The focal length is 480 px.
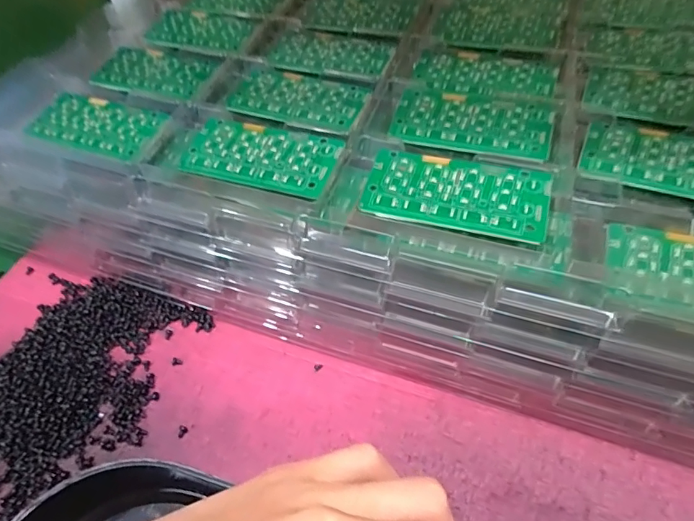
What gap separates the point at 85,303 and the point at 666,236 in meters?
0.351

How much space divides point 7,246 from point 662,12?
558 mm

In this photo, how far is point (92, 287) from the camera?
13.00 inches

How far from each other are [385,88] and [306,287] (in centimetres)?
15.3

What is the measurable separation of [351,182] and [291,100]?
86 millimetres

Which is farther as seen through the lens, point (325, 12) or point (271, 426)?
point (325, 12)

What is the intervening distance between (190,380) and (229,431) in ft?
0.138

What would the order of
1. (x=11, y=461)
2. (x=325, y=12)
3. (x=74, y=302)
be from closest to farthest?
(x=11, y=461) → (x=74, y=302) → (x=325, y=12)

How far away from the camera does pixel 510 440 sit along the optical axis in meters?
0.276

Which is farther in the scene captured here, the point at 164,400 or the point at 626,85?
the point at 626,85

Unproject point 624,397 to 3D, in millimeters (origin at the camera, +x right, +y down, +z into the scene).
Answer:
(140, 70, 259)

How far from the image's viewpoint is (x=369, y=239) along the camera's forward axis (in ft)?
0.871

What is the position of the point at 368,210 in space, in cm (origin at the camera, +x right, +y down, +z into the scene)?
(1.1, -2.7, 26.3)

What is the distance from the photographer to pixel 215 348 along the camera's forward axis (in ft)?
1.001

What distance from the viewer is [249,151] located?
0.941ft

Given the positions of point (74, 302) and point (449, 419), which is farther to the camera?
point (74, 302)

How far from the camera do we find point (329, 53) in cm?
36.9

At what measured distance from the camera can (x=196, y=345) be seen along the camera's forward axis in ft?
1.005

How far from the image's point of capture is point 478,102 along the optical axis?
32.0 cm

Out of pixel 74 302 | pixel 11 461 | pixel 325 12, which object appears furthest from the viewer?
pixel 325 12

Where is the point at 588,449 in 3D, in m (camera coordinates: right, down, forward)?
(0.130, 0.103, 0.274)

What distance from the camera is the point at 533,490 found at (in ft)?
0.858

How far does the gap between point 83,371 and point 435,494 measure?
0.750ft
